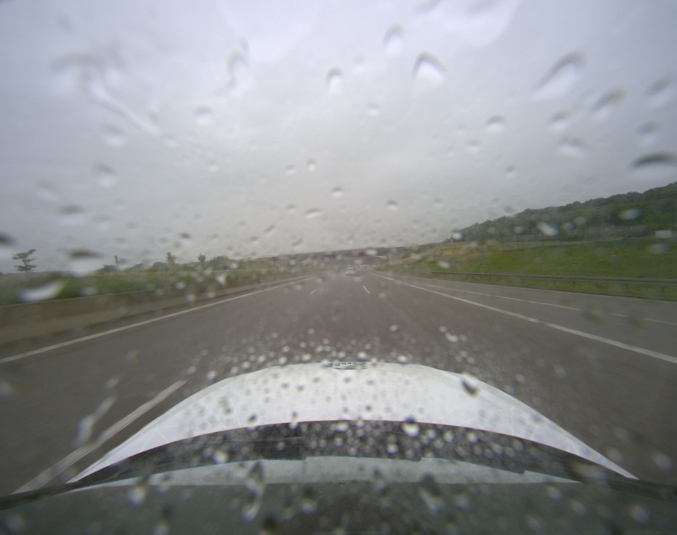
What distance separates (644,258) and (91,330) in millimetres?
26934

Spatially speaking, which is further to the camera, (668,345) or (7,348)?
(7,348)

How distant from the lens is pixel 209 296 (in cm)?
1282

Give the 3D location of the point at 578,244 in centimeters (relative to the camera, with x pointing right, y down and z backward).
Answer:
(2016, -179, -2171)

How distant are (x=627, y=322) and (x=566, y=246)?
20934 mm

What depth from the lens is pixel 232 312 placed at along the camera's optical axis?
8883mm

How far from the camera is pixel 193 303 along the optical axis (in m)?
11.4

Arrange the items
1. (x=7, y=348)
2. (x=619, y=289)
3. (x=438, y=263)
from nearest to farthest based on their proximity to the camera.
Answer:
(x=7, y=348)
(x=619, y=289)
(x=438, y=263)

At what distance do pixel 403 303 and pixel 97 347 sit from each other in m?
9.04

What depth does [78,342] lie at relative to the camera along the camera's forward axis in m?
5.48

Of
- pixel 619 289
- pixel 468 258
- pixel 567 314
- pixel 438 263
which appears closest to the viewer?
pixel 567 314

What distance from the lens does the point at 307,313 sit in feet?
27.2

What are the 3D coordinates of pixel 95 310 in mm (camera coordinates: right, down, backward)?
(-7110, 1254, -7258)

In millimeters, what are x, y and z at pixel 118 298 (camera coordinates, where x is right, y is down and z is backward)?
(-7178, 1028, -8090)

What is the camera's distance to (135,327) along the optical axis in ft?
22.3

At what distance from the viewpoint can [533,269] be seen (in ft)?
72.9

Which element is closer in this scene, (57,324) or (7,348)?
(7,348)

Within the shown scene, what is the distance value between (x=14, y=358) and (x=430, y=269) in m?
46.1

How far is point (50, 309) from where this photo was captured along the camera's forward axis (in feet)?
20.3

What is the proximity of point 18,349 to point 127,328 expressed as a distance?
1769 mm

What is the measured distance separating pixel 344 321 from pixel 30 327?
7275 millimetres

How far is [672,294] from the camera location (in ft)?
36.9
